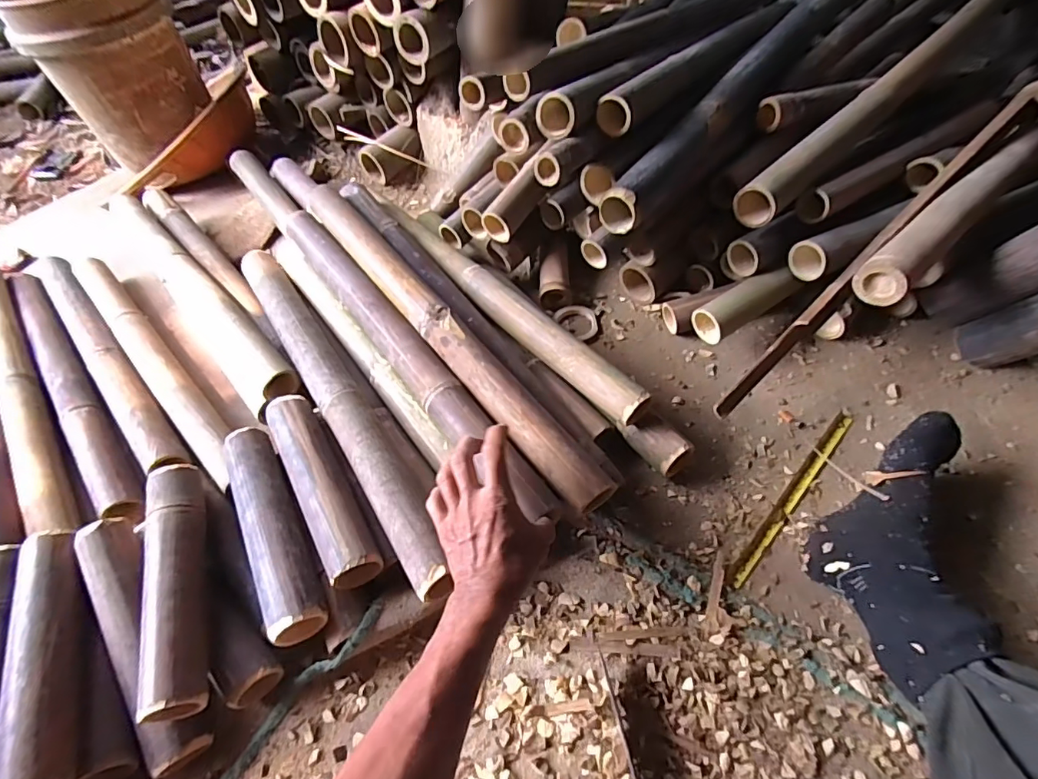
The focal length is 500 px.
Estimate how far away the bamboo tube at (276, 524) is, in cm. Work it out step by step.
Edges: (247, 427), (301, 642)
True size ≈ 25.6 cm
Size in pixels = √((301 − 247)² + (642 − 427)²) = 222 px
Distance = focal length × true size / size in pixels = 500 × 25.6 / 222 = 57.7 cm
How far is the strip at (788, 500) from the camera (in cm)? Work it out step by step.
Edges: (850, 416), (730, 584)
True size ≈ 26.3 cm
Size in pixels = √((850 − 730)² + (584 − 416)²) = 206 px
Distance = focal length × true size / size in pixels = 500 × 26.3 / 206 = 63.8 cm
